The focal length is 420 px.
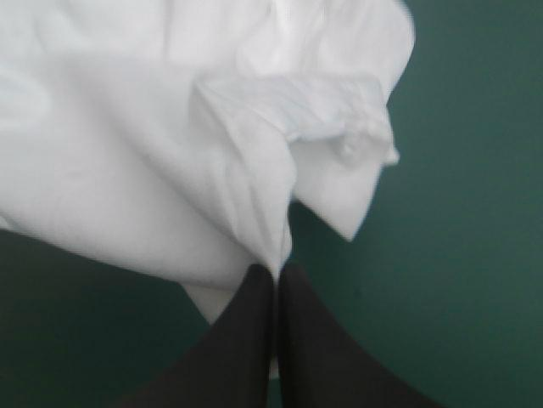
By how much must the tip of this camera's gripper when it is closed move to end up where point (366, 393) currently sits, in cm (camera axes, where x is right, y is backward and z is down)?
(1.3, 6.0, -0.1)

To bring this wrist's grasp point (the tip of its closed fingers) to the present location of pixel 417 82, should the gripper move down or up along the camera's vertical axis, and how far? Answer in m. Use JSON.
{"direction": "up", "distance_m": 0.089}

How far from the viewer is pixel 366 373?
0.226 feet

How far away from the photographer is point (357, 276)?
24.0 cm

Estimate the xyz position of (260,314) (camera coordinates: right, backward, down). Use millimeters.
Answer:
(-2, -90, 28)

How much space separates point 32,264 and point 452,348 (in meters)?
0.24

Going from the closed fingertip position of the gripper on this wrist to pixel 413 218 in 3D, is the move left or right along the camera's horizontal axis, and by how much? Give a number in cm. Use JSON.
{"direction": "right", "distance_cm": 7.9}

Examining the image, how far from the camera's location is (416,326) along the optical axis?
0.24 meters

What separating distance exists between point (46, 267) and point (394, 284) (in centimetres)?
20.0

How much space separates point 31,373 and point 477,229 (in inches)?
10.59

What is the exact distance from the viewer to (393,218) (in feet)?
0.78

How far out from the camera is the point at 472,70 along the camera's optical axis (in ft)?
0.76

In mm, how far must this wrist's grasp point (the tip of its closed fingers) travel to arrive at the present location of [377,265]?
132

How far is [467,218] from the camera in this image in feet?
0.77

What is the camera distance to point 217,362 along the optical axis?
7.2 cm

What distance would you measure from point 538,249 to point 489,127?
0.236 feet

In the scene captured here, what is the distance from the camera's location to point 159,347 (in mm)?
241

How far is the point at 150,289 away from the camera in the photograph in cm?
24.0

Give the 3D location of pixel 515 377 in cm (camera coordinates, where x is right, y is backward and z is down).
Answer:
(13.6, -23.5, 10.8)

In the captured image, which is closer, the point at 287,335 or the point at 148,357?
the point at 287,335

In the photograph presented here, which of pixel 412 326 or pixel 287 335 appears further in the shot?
pixel 412 326

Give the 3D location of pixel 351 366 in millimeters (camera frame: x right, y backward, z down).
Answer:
(14, -71, 31)

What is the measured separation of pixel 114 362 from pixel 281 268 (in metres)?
0.18

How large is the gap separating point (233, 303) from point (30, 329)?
21.1cm
